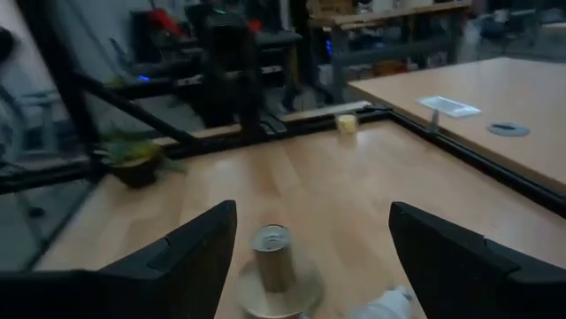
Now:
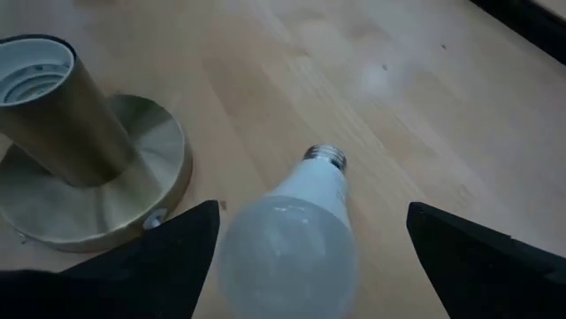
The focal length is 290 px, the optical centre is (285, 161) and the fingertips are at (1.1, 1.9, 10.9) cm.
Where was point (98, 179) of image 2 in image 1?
[279, 290]
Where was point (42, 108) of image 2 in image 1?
[274, 254]
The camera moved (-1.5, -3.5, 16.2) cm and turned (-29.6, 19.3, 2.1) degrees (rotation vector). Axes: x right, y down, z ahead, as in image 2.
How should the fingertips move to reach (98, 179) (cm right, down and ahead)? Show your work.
Match in image 1: (279, 290)
Lens distortion: small
Without the rotation = (279, 290) rotated by (29.6, -19.3, -2.1) degrees = (181, 136)
Disparity in x = 181 - 98 = 83 px
Pixels from centre = 181 - 285 = -104 px
Depth = (focal length × move right - pixels from centre × move ahead) / disparity = (290 × (-1.5) - (-104) × 16.2) / 83 = (-435 - (-1684.8)) / 83 = 1249.8 / 83 = 15.1 cm
Right of the camera = (x - centre x) × depth / focal length = (98 - 285) × 15.1 / 290 = -9.7 cm
Down from the camera = (y - centre y) × depth / focal length = (179 - 161) × 15.1 / 290 = 0.9 cm
From the fingertips = (right, down, depth) - fingertips = (-9.7, 0.9, 15.1) - (1.1, 1.9, 10.9) = (-10.8, -1.0, 4.2) cm
Between the fingers? no
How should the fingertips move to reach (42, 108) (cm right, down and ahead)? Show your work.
Match in image 1: (274, 254)
Lens distortion: small
Without the rotation = (274, 254) rotated by (29.6, -19.3, -2.1) degrees = (171, 102)
Disparity in x = 171 - 42 = 129 px
Pixels from centre = 171 - 285 = -114 px
Depth = (focal length × move right - pixels from centre × move ahead) / disparity = (290 × (-1.5) - (-114) × 16.2) / 129 = (-435 - (-1846.8)) / 129 = 1411.8 / 129 = 10.9 cm
Right of the camera ≈ -9.3 cm
Down from the camera ≈ -2.0 cm
From the fingertips = (right, down, depth) - fingertips = (-9.3, -2.0, 10.9) - (1.1, 1.9, 10.9) = (-10.4, -3.9, 0.0) cm
Between the fingers? no
